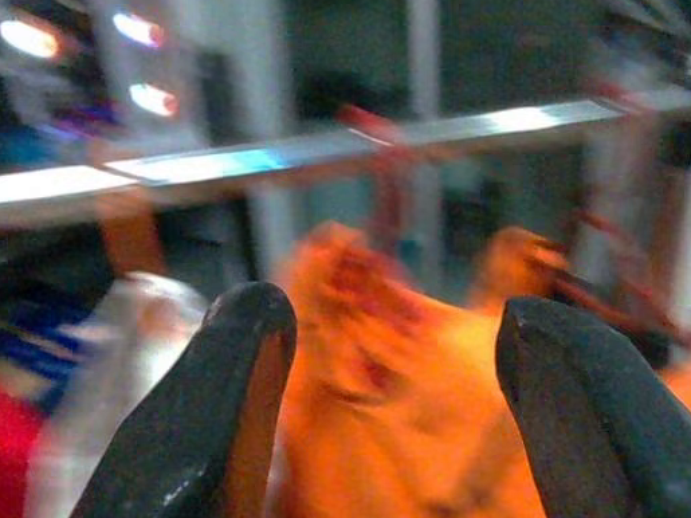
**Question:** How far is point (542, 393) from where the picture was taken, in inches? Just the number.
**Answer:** 3.4

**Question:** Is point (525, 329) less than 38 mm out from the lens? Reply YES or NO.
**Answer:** NO

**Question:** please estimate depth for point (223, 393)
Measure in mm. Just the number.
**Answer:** 65

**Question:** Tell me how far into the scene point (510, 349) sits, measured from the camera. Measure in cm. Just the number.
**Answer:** 9.6

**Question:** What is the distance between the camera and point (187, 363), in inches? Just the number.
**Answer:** 2.8

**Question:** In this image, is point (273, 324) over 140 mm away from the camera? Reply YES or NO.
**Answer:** NO

